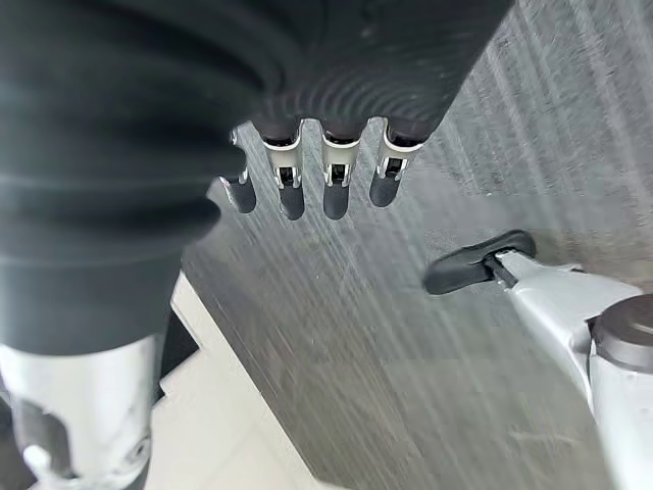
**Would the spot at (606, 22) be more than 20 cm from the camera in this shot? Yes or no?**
yes

